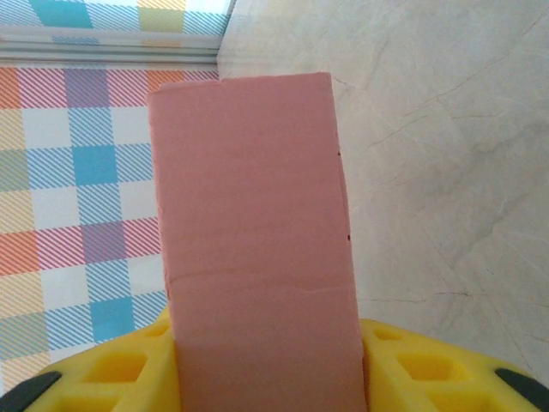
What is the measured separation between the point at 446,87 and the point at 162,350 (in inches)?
7.91

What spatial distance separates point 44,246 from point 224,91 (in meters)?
0.817

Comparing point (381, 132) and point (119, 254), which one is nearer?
point (381, 132)

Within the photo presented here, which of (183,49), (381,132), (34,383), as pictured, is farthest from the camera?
(183,49)

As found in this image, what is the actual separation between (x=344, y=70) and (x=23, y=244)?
752 millimetres

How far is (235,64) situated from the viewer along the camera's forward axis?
640 mm

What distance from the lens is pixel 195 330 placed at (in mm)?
73

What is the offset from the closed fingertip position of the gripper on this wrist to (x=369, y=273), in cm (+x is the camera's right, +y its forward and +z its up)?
(8.3, 19.6, -2.2)

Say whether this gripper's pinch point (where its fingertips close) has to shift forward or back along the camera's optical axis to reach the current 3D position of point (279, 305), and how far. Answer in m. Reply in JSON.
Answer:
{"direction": "back", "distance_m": 0.020}

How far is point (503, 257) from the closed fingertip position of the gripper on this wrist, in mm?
142

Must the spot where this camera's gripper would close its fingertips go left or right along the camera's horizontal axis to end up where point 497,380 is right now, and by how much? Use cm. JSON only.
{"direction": "right", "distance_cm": 3.9}

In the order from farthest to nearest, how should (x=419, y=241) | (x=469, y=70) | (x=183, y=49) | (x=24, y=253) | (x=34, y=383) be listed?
(x=183, y=49)
(x=24, y=253)
(x=419, y=241)
(x=469, y=70)
(x=34, y=383)

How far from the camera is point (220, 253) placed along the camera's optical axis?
0.073 meters

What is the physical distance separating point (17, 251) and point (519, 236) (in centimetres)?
85.9

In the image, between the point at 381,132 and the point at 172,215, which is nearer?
the point at 172,215

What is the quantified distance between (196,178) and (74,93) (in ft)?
2.753

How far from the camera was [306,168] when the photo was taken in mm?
73

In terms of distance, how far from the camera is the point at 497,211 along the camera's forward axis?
17.2cm

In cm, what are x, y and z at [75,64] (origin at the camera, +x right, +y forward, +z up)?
(-43.9, 75.3, 32.1)

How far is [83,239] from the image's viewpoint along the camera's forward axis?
748mm

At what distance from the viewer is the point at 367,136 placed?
10.65 inches

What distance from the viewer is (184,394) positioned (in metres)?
0.067

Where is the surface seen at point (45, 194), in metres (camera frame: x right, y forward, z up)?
(-0.490, 0.729, 0.028)

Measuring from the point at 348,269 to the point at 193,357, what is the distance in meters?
0.039

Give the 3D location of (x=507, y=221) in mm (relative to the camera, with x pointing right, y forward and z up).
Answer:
(119, 167, -7)

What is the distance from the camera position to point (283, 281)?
0.073 metres

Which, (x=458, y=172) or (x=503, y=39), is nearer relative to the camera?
(x=503, y=39)
